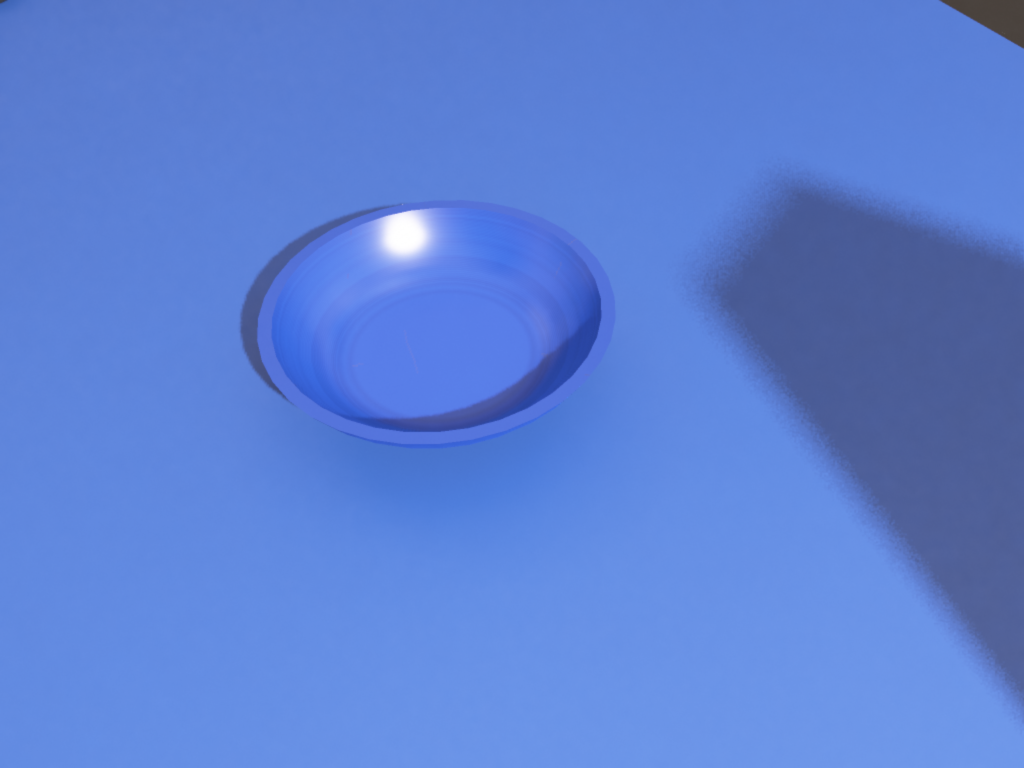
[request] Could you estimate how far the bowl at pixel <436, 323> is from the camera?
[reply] About 0.240m
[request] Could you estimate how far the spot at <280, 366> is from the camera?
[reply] About 0.212m
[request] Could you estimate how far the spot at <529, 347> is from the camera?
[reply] About 0.233m
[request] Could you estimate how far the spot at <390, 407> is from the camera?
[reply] About 0.222m
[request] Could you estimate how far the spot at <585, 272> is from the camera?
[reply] About 0.231m
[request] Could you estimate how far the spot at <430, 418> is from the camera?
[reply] About 0.219m
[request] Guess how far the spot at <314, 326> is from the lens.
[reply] About 0.233m
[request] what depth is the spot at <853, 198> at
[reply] About 0.273m
